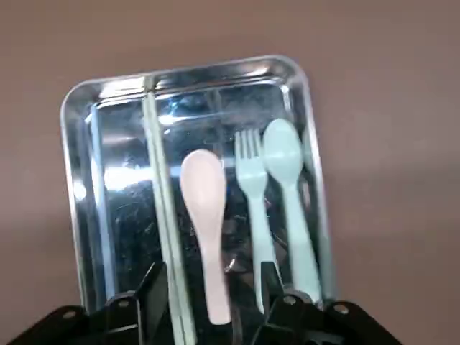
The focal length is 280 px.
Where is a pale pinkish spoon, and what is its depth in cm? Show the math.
Location: (205, 195)
Edge pixels: (201, 149), (207, 307)
Size in the image = sqrt((207 - 201)^2 + (307 - 149)^2) = 158 px
Real size: about 13.9 cm
Distance = focal length * real size / size in the image = 280 * 13.9 / 158 = 24.6 cm
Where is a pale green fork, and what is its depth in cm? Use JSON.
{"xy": [251, 173], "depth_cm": 24.1}
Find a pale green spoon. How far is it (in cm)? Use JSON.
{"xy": [284, 154], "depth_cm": 23.8}
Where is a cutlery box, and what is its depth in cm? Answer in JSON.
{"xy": [75, 144], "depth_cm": 24.5}
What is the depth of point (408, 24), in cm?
25.1
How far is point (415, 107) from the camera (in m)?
0.248
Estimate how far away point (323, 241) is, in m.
0.232
